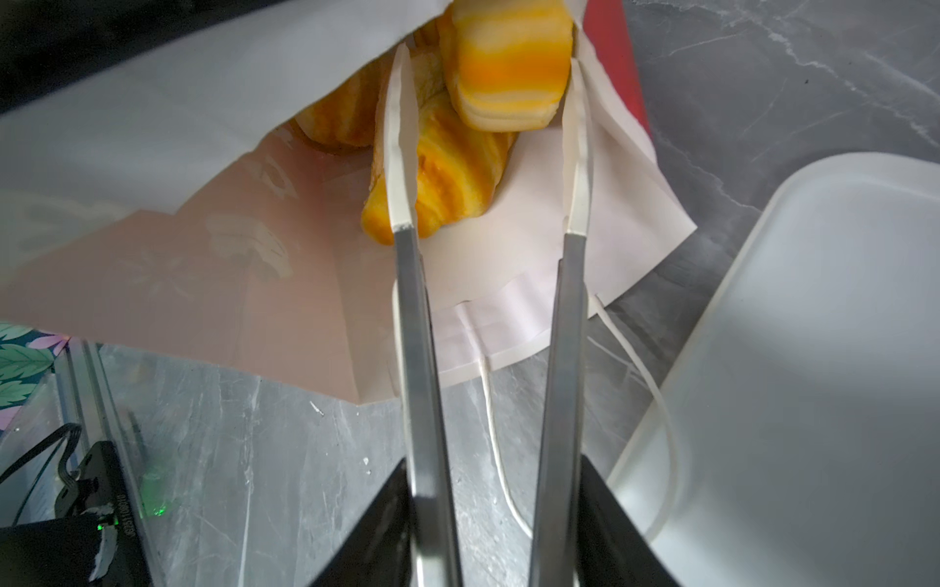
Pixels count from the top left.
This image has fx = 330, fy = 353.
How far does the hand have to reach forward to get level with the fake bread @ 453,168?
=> 134 mm ahead.
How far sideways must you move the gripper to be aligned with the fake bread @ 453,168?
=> Just about 19 mm to the left.
